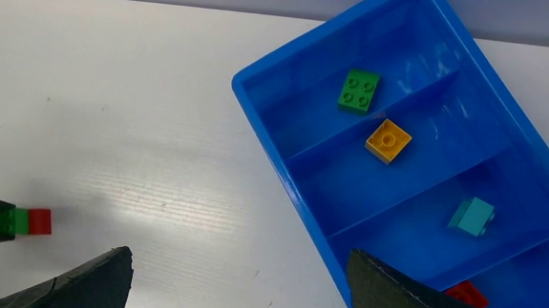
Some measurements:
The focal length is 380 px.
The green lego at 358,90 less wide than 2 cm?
no

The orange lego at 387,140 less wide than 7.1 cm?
yes

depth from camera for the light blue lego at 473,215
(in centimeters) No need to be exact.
approximately 34 cm

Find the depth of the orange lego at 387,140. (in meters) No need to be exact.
approximately 0.38 m

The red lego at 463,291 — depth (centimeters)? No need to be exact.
approximately 35 cm

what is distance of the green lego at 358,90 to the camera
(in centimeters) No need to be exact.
approximately 39 cm

